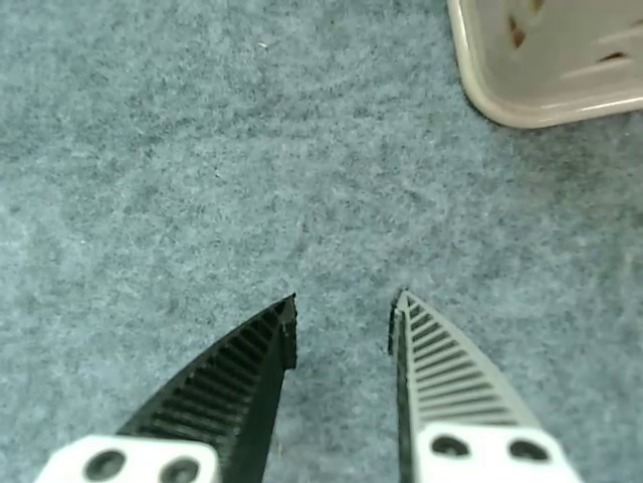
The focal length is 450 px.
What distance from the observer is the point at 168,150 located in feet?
0.45

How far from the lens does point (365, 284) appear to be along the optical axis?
4.95 inches

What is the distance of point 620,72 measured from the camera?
0.342ft

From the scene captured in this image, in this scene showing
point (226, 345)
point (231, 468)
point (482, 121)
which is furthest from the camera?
point (482, 121)

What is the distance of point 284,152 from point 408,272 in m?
0.05

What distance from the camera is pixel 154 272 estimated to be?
13.4 cm

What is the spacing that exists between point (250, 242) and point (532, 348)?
8.1 centimetres

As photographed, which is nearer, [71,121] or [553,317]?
[553,317]

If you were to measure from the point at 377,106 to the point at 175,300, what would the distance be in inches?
3.18

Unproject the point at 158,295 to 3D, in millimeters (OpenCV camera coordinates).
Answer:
(-48, 16, 134)

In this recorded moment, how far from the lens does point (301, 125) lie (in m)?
0.13

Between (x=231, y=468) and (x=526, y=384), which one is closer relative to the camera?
(x=231, y=468)

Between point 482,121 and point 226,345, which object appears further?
point 482,121

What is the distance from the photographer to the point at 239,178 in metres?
0.13

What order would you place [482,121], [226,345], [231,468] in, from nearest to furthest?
[231,468] < [226,345] < [482,121]

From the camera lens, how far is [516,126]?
0.12 metres

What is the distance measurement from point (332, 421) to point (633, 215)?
0.313 feet

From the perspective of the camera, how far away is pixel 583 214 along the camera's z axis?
119 mm

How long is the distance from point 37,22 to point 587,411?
0.638ft

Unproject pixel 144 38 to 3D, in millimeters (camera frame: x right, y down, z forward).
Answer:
(-53, -61, 137)

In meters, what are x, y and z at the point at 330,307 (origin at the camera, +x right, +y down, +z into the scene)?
(0.002, 0.018, 0.127)

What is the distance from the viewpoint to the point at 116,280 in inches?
5.36
